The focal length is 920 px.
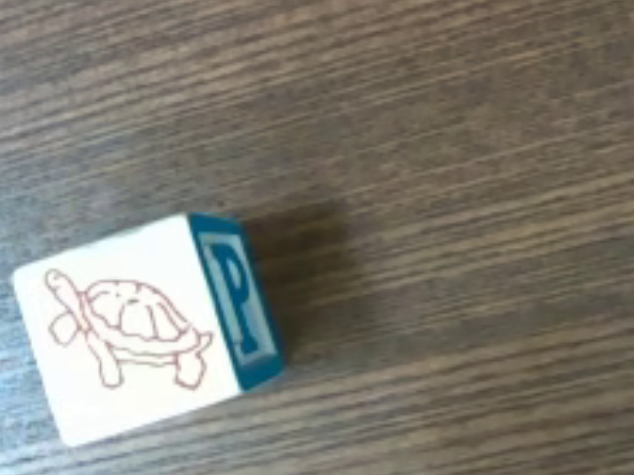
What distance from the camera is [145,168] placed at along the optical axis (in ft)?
0.586

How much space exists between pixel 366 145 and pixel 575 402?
0.060m

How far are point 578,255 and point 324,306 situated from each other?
0.156 feet

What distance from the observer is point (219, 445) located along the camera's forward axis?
17.4 centimetres

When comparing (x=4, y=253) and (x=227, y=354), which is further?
(x=4, y=253)

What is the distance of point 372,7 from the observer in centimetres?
17.0

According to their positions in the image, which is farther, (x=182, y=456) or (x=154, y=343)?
(x=182, y=456)

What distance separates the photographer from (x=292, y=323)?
0.172 m

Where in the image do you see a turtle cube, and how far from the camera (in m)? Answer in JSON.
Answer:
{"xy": [151, 335], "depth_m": 0.145}

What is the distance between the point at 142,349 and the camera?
5.72 inches

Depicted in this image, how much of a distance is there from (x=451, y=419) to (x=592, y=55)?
0.232ft

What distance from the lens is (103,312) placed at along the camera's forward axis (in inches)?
5.78

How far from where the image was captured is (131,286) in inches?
5.75

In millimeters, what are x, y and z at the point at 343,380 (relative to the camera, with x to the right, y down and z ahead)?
(5, 26, 170)

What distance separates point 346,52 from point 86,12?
51 millimetres

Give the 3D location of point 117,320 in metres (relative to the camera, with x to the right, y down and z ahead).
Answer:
(-0.030, 0.013, 0.146)

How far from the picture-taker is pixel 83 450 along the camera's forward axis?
0.180 metres

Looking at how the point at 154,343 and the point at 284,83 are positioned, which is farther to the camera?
the point at 284,83
